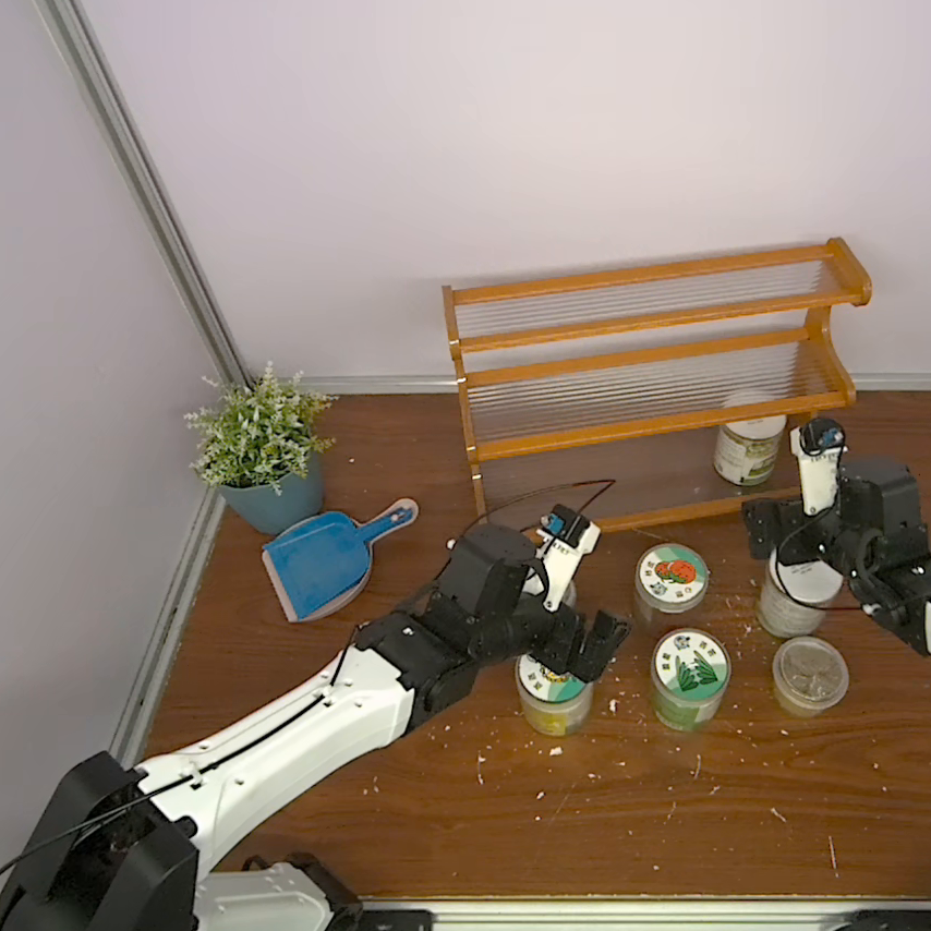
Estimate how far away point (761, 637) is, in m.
0.965
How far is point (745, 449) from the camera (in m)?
1.037
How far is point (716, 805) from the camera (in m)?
0.839
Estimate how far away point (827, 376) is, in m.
1.039
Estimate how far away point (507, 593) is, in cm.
64.7
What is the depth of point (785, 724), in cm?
89.8
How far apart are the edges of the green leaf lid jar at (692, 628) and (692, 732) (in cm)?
11.2
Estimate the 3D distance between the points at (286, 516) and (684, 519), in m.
0.527
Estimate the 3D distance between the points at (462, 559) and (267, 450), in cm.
44.8
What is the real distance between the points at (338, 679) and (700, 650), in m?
0.433
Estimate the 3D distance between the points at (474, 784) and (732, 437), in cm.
52.4
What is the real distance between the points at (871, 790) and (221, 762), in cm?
67.1
